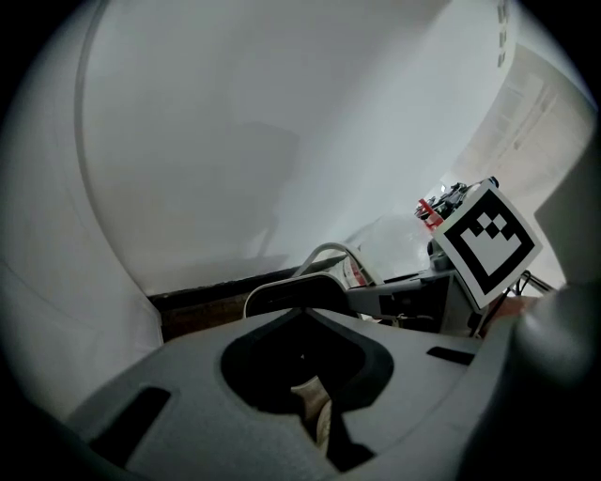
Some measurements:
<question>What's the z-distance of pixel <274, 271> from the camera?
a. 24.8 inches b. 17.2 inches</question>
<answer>b.</answer>
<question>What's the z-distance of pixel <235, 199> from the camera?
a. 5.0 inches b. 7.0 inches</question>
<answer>b.</answer>
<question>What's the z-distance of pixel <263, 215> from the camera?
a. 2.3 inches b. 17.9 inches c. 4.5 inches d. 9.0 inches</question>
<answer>d.</answer>
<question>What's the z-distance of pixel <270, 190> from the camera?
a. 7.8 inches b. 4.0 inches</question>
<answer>a.</answer>
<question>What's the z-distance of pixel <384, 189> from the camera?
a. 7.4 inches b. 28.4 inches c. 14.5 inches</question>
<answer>c.</answer>
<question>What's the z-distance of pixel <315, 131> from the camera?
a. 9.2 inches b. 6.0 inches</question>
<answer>b.</answer>
